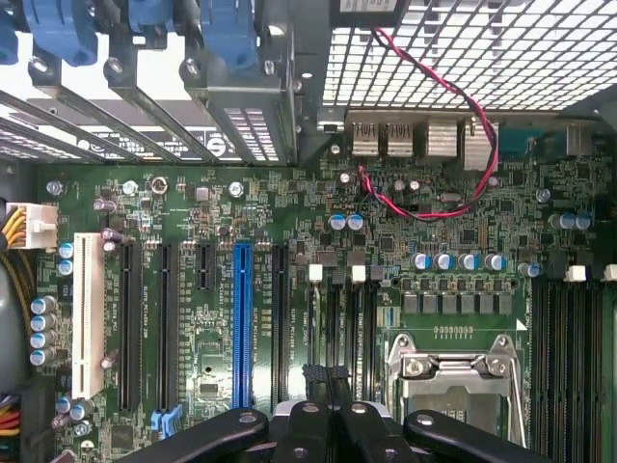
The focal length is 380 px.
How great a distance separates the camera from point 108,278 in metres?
0.208

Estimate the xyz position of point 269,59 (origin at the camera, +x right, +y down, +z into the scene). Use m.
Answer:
(-0.010, -0.047, 0.100)

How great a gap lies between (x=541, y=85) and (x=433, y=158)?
5.6 centimetres

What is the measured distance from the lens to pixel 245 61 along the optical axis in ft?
0.317

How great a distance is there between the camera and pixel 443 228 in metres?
0.211

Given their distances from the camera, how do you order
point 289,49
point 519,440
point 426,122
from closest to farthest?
1. point 289,49
2. point 426,122
3. point 519,440

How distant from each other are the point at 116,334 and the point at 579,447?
26.4cm

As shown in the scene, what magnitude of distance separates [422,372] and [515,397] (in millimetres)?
54

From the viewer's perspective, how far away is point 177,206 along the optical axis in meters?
0.210

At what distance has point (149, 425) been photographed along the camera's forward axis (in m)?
0.209

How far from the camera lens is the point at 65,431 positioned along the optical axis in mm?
208

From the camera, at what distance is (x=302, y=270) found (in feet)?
0.687

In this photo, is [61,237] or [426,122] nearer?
[426,122]

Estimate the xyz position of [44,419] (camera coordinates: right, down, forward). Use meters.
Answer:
(-0.138, 0.096, 0.196)

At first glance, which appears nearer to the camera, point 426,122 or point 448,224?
point 426,122

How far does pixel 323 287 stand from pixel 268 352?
4.7 cm

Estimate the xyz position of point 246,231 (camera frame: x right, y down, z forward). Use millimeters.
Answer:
(-34, -3, 210)

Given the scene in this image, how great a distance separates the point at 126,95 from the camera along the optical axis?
0.357ft

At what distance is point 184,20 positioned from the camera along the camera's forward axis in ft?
0.310

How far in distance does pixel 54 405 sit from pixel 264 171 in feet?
0.560

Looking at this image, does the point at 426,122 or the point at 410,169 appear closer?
the point at 426,122

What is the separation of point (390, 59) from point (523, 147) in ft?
0.403

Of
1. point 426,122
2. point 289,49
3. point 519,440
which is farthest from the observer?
point 519,440
